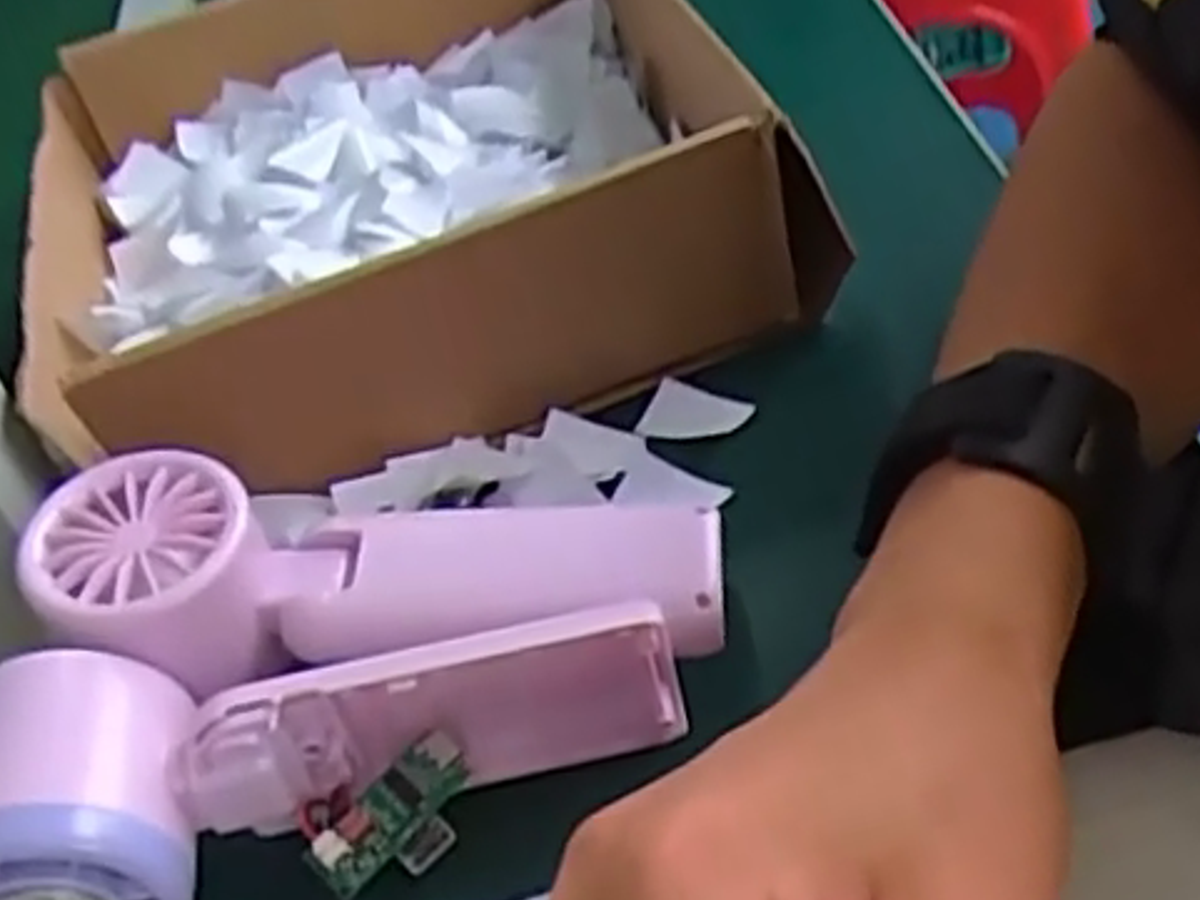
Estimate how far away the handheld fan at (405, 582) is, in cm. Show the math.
Endpoints: (18, 556), (722, 630)
Actual size ≈ 17.1 cm
Size in pixels = √((722 - 18)² + (630 - 556)²) = 708 px
Focal length ≈ 1410 px
Distance = focal length × actual size / size in pixels = 1410 × 17.1 / 708 = 34.1 cm
